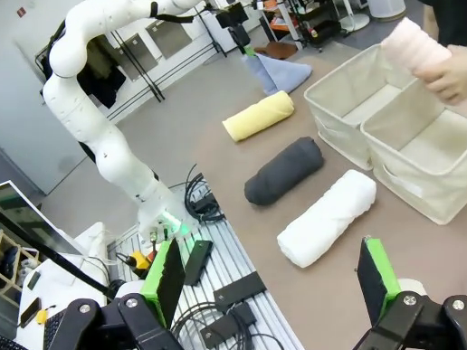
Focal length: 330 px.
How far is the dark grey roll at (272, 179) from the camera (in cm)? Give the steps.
Actual span ≈ 21.0 cm
Opposite edges: (247, 199), (318, 146)
Apparent span = √((318 − 247)² + (199 − 146)²) = 89 px
Distance from the camera = focal length × actual span ÷ apparent span = 330 × 21.0 ÷ 89 = 77.9 cm
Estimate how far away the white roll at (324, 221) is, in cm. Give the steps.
Actual span ≈ 22.0 cm
Opposite edges: (287, 256), (371, 179)
Apparent span = √((371 − 287)² + (256 − 179)²) = 114 px
Distance from the camera = focal length × actual span ÷ apparent span = 330 × 22.0 ÷ 114 = 63.7 cm
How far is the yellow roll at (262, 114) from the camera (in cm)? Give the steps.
Actual span ≈ 20.8 cm
Opposite edges: (228, 131), (291, 100)
Apparent span = √((291 − 228)² + (131 − 100)²) = 70 px
Distance from the camera = focal length × actual span ÷ apparent span = 330 × 20.8 ÷ 70 = 98.1 cm
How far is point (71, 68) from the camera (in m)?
0.710
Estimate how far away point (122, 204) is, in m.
2.668
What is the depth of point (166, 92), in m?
4.065
